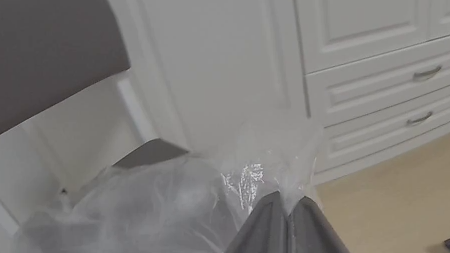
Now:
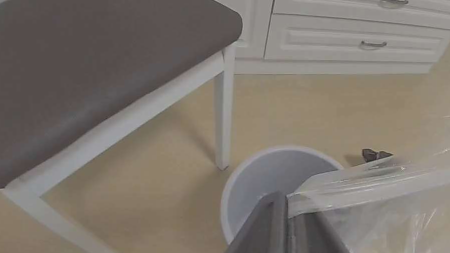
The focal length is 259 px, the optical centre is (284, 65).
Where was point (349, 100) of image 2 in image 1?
[413, 183]
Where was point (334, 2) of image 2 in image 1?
[369, 98]
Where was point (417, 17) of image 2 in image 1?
out of view
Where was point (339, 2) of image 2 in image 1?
[374, 95]
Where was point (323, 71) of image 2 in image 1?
[377, 160]
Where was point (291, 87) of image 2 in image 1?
[350, 189]
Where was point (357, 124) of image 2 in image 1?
[429, 208]
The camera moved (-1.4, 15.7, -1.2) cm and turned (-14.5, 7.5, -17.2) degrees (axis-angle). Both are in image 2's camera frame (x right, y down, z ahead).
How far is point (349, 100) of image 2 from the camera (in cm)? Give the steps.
Same point in image 1: (413, 183)
Lens distortion: too large to triangulate
Depth by eye ≈ 92.0 cm
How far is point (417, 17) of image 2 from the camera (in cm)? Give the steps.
Same point in image 1: out of view, so can't triangulate
Depth by eye ≈ 87.9 cm
